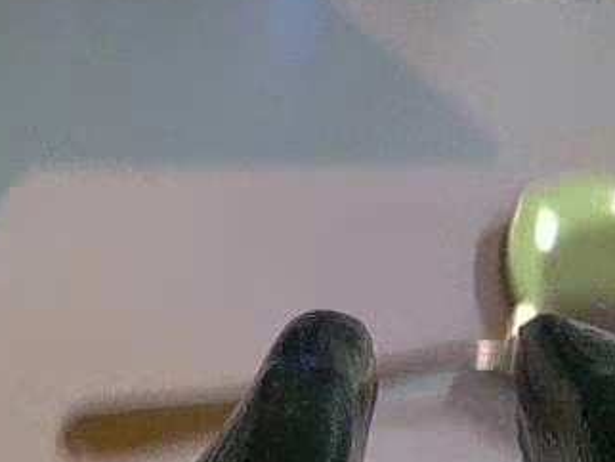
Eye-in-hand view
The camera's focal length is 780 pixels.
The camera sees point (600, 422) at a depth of 6.9 centimetres.
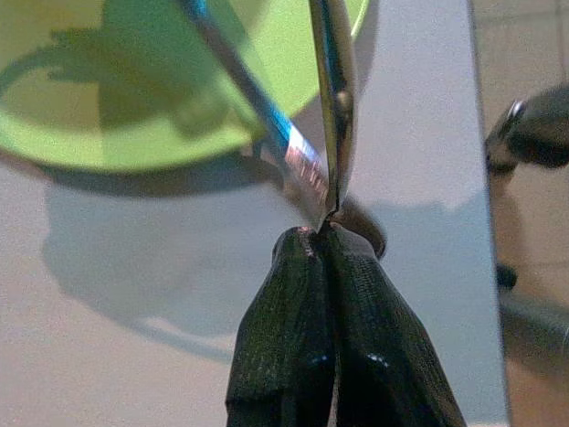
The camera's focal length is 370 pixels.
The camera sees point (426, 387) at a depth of 5.6 centimetres.
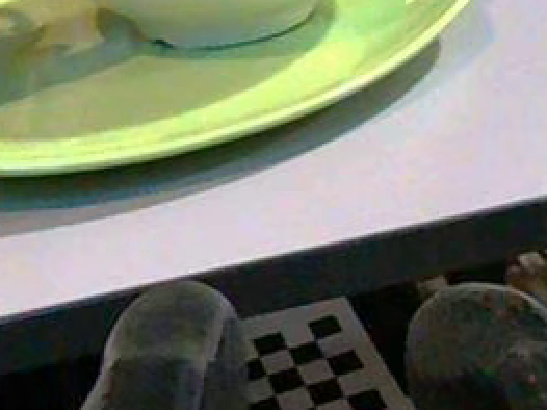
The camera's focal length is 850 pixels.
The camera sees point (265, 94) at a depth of 25.2 centimetres.
